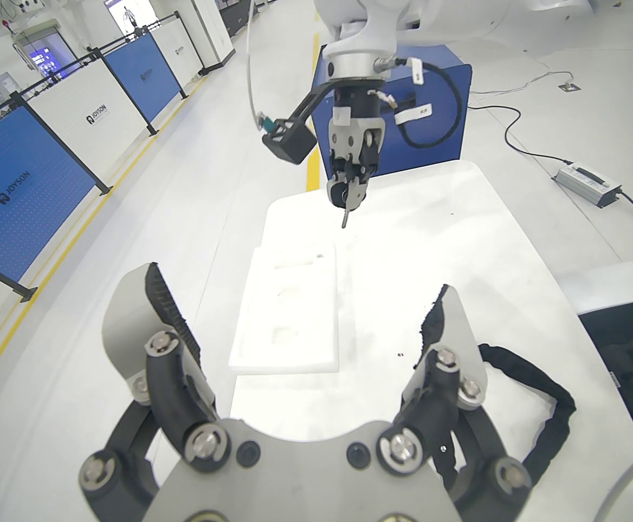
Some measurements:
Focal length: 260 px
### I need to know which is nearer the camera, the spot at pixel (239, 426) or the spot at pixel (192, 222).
the spot at pixel (239, 426)

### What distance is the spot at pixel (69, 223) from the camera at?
257.5 cm

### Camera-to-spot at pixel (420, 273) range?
53.7 cm

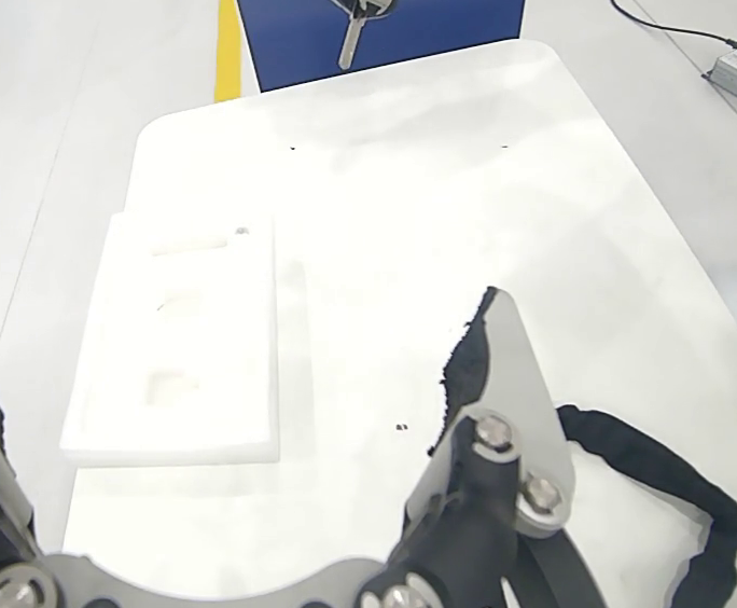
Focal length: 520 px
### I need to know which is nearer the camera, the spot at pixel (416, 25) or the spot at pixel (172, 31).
the spot at pixel (416, 25)

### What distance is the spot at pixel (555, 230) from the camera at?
58.9 cm

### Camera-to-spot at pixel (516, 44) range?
76.5 cm

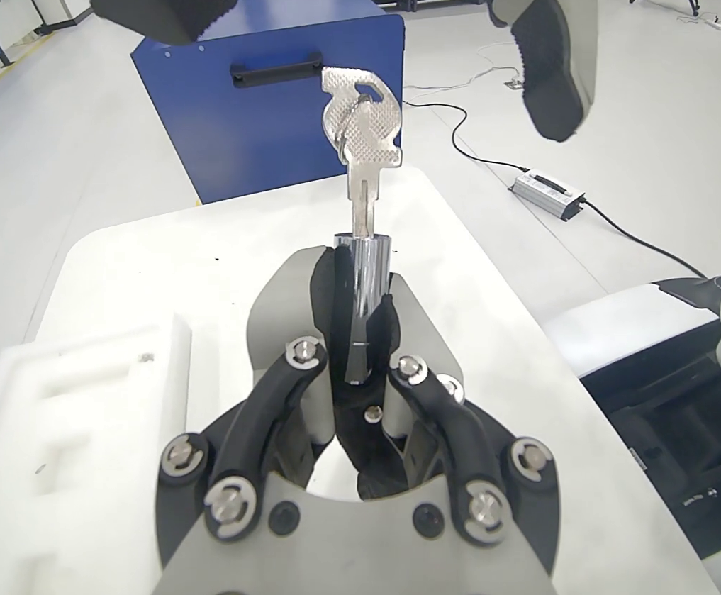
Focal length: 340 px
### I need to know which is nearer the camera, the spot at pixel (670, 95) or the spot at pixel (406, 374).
the spot at pixel (406, 374)

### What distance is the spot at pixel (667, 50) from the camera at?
253.9 cm

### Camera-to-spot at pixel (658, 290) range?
72.5 cm

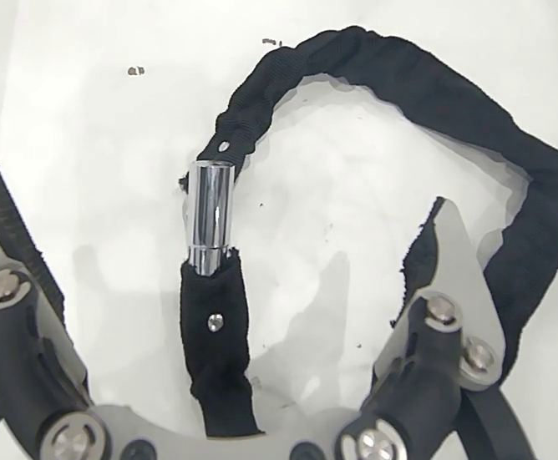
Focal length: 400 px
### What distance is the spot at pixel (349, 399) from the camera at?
19.0 cm

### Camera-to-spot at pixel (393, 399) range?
7.6 cm

